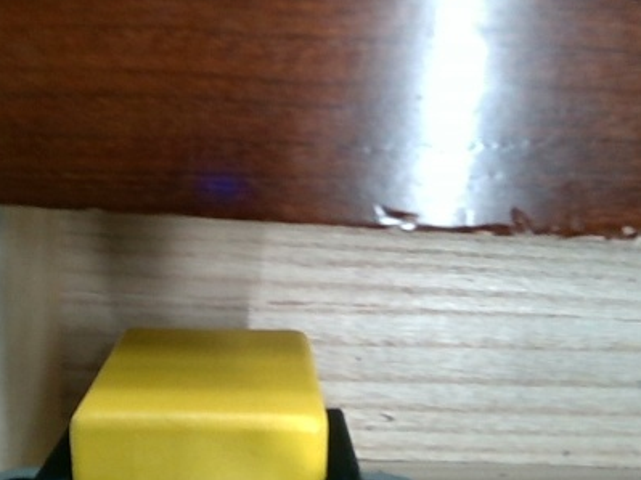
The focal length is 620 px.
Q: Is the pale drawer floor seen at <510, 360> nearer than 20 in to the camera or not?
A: Yes.
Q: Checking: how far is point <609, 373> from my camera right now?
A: 9.1 in.
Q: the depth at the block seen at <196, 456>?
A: 4.7 in.
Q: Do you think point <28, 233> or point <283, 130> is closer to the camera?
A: Point <283, 130>.
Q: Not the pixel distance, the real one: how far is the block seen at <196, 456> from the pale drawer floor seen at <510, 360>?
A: 5.5 in.
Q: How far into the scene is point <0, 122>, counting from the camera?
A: 4.3 in.
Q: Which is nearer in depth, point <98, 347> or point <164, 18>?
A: Point <164, 18>.
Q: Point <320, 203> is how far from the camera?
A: 4.7 in.
